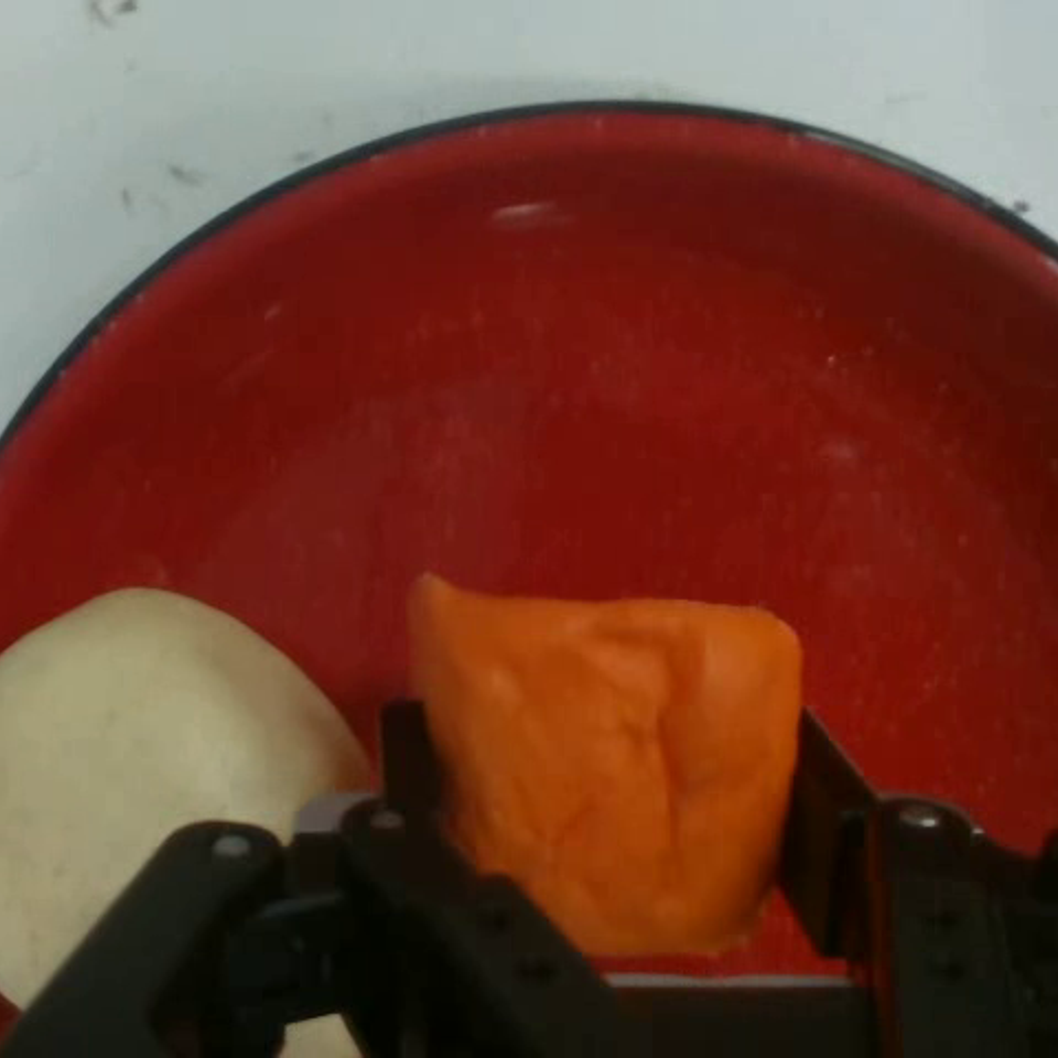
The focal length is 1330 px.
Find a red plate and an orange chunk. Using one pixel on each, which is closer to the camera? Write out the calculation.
Red plate: at (657, 355), depth ≈ 25.8 cm
Orange chunk: at (613, 739), depth ≈ 15.5 cm
Depths: 15.5 < 25.8
Answer: orange chunk
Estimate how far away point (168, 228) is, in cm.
28.0
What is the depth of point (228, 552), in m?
0.265
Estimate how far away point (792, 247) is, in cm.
24.3
